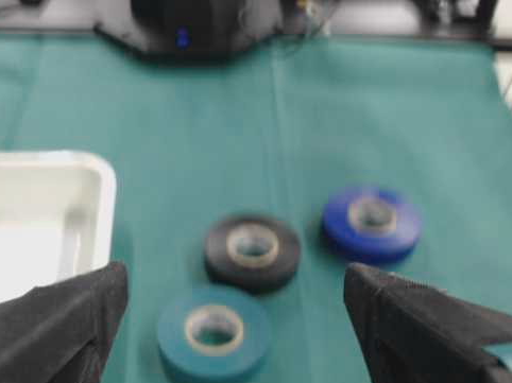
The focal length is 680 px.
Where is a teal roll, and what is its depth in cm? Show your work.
Location: (212, 329)
Opposite edges: (157, 335), (270, 335)
Size in pixels = 270 − 157 = 113 px
Real size ≈ 7.2 cm
Depth = focal length × real size ÷ size in pixels = 680 × 7.2 ÷ 113 = 43.3 cm
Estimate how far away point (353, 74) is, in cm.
70.3
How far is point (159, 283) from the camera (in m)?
0.48
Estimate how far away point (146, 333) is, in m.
0.44
